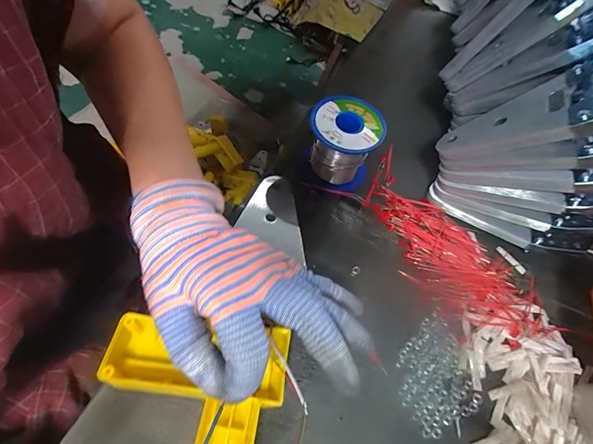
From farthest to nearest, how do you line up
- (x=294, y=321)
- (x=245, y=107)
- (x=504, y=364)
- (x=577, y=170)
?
(x=245, y=107), (x=504, y=364), (x=577, y=170), (x=294, y=321)

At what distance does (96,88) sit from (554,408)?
0.427m

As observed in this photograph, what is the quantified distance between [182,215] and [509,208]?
0.887ft

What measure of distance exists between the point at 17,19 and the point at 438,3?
587 mm

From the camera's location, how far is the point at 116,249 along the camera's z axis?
1.094ft

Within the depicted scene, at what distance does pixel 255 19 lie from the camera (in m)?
1.968

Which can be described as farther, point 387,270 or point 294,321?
point 387,270

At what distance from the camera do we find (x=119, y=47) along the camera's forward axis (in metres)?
0.265

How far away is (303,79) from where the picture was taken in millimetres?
1626

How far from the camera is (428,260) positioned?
301 mm

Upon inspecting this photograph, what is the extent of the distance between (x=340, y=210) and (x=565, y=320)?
0.215 meters

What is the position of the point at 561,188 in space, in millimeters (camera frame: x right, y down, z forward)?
(202, -26, 259)

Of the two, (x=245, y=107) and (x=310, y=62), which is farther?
(x=310, y=62)

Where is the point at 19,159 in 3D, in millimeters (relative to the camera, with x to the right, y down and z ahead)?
(-149, -34, 182)

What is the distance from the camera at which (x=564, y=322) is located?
0.292 meters

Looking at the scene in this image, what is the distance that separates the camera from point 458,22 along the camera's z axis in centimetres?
35.5

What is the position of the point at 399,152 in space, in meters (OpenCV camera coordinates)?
(0.127, -0.086, 0.422)

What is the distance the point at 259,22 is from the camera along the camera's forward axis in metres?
1.939

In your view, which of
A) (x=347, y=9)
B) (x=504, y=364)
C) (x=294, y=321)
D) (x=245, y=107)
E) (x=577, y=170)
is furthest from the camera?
(x=245, y=107)

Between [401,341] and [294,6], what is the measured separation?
2.058m

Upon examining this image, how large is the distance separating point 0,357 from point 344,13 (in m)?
1.176

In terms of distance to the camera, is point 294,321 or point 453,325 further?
point 453,325

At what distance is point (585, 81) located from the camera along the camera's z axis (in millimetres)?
237
